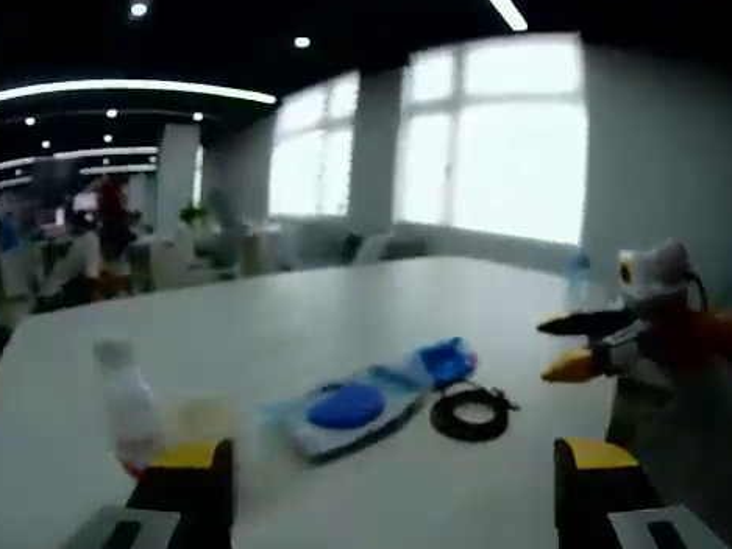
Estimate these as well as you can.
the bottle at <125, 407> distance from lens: 17.9 cm.
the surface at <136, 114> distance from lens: 394.4 cm.
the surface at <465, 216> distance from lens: 267.5 cm.
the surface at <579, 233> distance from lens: 201.3 cm.
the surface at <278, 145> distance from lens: 450.3 cm.
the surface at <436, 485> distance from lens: 27.8 cm.
